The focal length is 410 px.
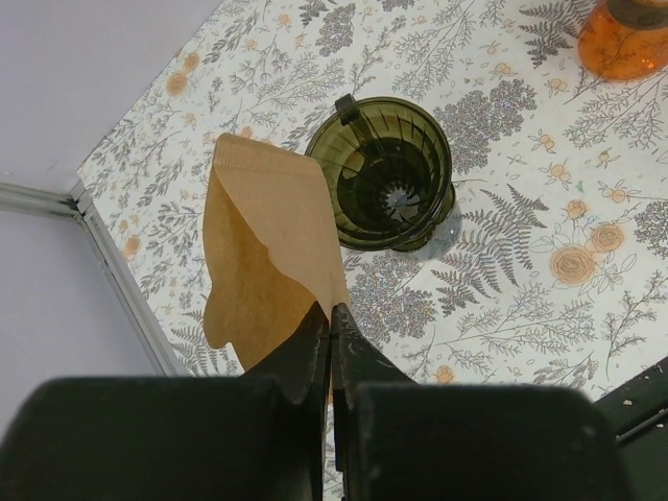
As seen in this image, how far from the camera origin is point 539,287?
1.366 feet

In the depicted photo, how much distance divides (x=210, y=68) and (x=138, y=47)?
10.4 cm

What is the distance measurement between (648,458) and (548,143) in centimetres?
31.6

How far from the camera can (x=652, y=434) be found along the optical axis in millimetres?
372

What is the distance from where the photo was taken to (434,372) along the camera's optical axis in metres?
0.447

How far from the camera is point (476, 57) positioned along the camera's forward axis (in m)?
0.459

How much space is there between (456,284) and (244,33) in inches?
18.06

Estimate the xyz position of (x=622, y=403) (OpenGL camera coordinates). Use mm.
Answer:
(275, -143, -385)

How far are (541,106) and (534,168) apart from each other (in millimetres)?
67

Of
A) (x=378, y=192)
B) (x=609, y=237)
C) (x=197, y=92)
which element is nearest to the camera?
(x=378, y=192)

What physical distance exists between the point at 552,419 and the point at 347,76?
1.775ft

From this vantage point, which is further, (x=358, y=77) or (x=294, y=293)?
(x=358, y=77)

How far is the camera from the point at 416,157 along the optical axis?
0.983 feet

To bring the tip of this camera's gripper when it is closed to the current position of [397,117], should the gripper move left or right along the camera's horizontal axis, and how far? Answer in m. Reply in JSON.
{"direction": "right", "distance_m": 0.045}

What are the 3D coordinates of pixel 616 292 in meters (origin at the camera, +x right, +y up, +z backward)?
(0.273, -0.037, -0.391)

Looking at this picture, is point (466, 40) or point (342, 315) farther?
point (466, 40)

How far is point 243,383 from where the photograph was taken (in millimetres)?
34

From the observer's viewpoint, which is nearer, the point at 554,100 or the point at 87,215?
the point at 554,100

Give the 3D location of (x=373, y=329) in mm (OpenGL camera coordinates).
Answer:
(44, -87, -476)

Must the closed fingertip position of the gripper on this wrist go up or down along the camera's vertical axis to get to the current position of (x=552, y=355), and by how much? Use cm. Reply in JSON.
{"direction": "down", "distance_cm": 8.2}

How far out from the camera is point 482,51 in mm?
457

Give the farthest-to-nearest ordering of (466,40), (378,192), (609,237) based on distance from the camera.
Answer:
(466,40)
(609,237)
(378,192)

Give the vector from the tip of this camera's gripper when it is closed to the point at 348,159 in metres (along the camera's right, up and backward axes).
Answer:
(0.012, 0.093, -0.168)

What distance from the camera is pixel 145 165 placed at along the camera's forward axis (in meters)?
0.629

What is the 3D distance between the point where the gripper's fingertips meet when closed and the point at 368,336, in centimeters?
34.0

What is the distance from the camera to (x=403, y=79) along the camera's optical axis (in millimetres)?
489

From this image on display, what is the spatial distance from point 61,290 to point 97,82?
12.24 inches
